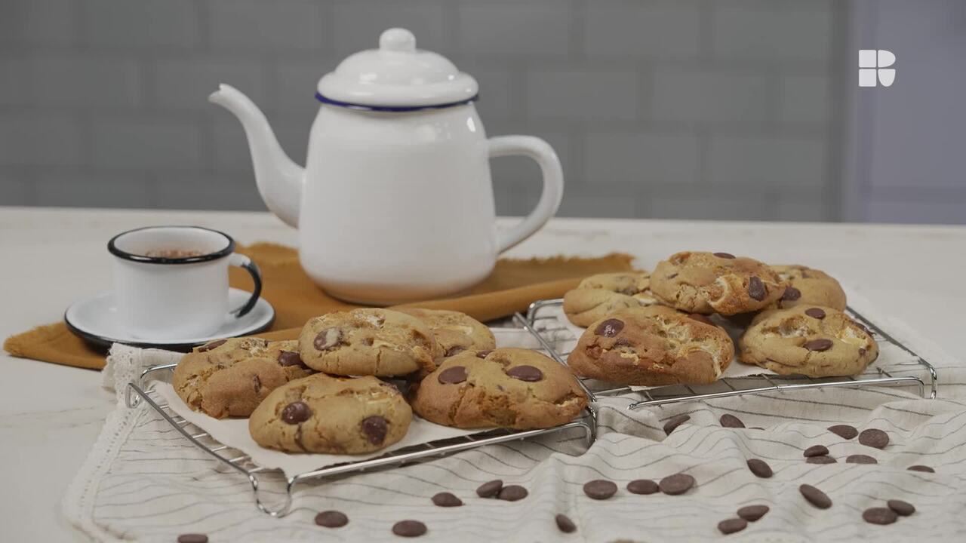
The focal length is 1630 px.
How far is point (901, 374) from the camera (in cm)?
89.1
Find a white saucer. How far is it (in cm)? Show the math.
Location: (109, 327)
Opposite edges: (68, 323), (275, 318)
Size in pixels = √((275 - 68)² + (323 - 318)²) = 207 px
Real size ≈ 12.2 cm
Depth = focal length · real size / size in pixels = 1630 · 12.2 / 207 = 96.1 cm
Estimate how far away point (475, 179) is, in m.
1.00
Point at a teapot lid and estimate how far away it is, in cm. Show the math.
Location: (396, 78)
Opposite edges: (319, 80), (475, 80)
Size in pixels = 475 - 319 = 156 px
Real size ≈ 9.4 cm
Depth = focal length · real size / size in pixels = 1630 · 9.4 / 156 = 98.2 cm
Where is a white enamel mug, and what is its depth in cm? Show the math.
Location: (176, 280)
Opposite edges: (115, 280), (259, 282)
Size in pixels = √((259 - 115)² + (282 - 280)²) = 144 px
Real size ≈ 8.2 cm
Depth = focal length · real size / size in pixels = 1630 · 8.2 / 144 = 92.8 cm
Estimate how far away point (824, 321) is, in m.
0.89
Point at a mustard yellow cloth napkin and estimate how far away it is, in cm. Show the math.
Location: (312, 302)
Opposite edges: (3, 345), (631, 258)
Size in pixels = √((631 - 3)² + (345 - 258)²) = 634 px
Real size ≈ 39.9 cm
Depth = focal length · real size / size in pixels = 1630 · 39.9 / 634 = 102.6 cm
